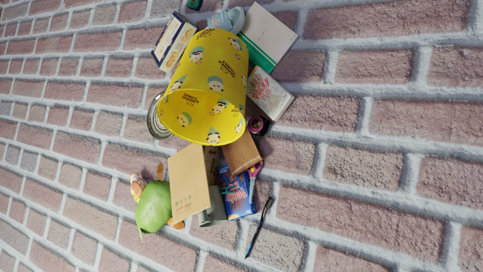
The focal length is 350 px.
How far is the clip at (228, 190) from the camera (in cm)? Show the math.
Edge pixels: (221, 191), (236, 189)
True span ≈ 4.5 cm
Span in pixels = √((236 − 221)² + (191 − 189)²) = 15 px
Distance from the camera = focal length × true span / span in pixels = 350 × 4.5 / 15 = 105.0 cm
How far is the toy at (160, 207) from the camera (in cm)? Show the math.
Edge pixels: (159, 164), (182, 228)
True span ≈ 22.2 cm
Span in pixels = √((182 − 159)² + (228 − 164)²) = 68 px
Distance from the camera = focal length × true span / span in pixels = 350 × 22.2 / 68 = 114.3 cm
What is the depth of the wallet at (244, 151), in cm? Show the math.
Edge pixels: (226, 160), (255, 143)
True span ≈ 9.5 cm
Span in pixels = √((255 − 226)² + (160 − 143)²) = 34 px
Distance from the camera = focal length × true span / span in pixels = 350 × 9.5 / 34 = 97.8 cm
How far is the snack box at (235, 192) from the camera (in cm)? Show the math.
Edge pixels: (227, 165), (238, 218)
True span ≈ 15.5 cm
Span in pixels = √((238 − 227)² + (218 − 165)²) = 54 px
Distance from the camera = focal length × true span / span in pixels = 350 × 15.5 / 54 = 100.5 cm
